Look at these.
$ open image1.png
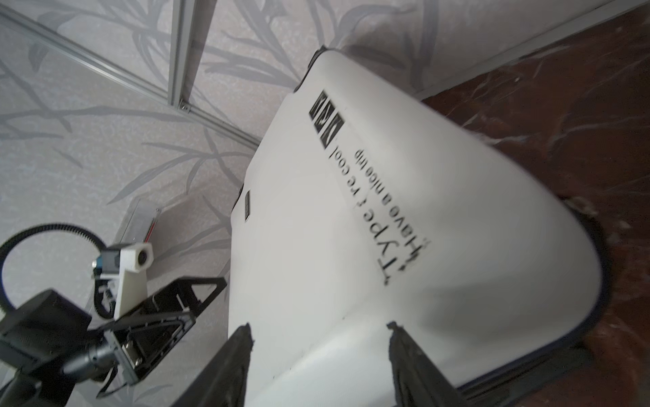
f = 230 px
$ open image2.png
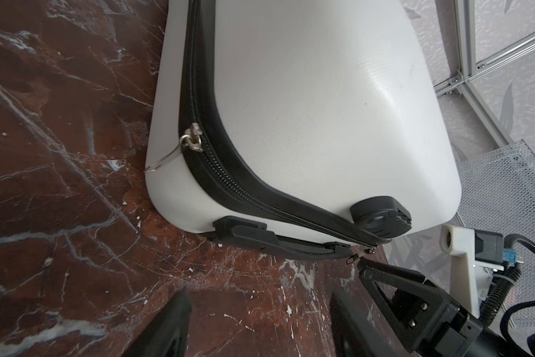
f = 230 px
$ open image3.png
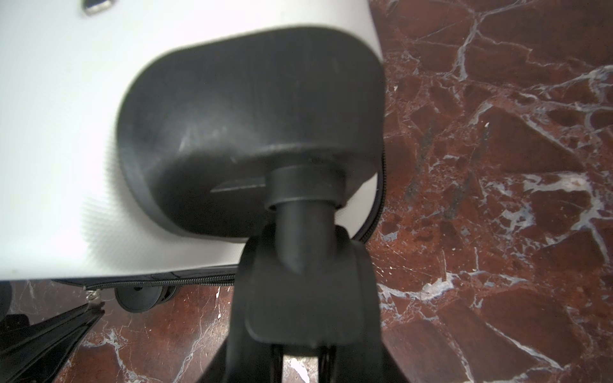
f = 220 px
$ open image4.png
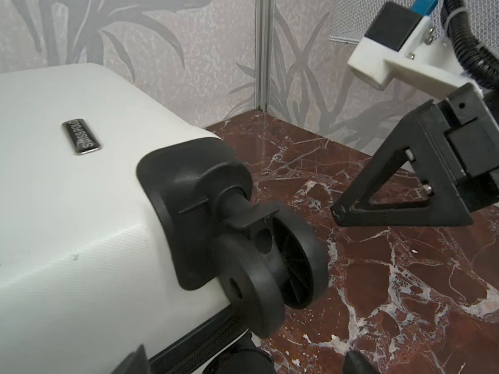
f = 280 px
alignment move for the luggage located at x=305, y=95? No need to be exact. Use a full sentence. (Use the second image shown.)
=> The horizontal and vertical correction to target the luggage located at x=305, y=95 is 2 cm to the right and 7 cm up.
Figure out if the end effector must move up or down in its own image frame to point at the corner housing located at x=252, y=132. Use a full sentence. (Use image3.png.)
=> Aiming the end effector at the corner housing located at x=252, y=132 requires, in the camera image, a move up.
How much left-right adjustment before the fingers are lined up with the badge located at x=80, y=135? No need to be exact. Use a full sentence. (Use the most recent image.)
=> Relative to the jaws, the side-to-side position of the badge located at x=80, y=135 is 11 cm to the left.
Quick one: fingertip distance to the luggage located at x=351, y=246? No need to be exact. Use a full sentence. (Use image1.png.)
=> The separation between the fingertips and the luggage located at x=351, y=246 measures 6 cm.
